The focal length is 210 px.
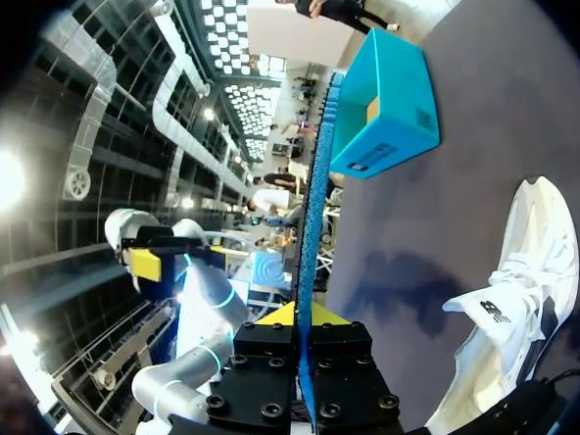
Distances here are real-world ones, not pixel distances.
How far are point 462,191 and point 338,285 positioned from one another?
23.91 inches

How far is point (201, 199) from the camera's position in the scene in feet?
25.155

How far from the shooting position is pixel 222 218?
767.1 centimetres

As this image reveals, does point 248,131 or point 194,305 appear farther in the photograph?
point 248,131

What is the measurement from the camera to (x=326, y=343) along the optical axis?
7.0 centimetres

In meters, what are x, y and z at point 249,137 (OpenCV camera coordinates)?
(-1.712, -3.312, 8.002)

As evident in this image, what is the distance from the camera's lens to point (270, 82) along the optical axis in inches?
250.99

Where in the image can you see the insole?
[314, 212]

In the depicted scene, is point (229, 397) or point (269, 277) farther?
point (269, 277)

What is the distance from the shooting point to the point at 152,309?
518.1 cm

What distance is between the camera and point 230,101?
7.226 meters

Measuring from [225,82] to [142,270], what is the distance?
8575 millimetres

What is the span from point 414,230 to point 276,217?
326.9 centimetres

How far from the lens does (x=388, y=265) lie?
43.7 cm

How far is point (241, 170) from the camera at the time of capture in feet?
26.845

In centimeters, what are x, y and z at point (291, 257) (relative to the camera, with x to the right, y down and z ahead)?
(1.7, 51.5, 264.5)

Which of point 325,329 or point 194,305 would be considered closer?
point 325,329

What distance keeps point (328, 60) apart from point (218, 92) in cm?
457.5
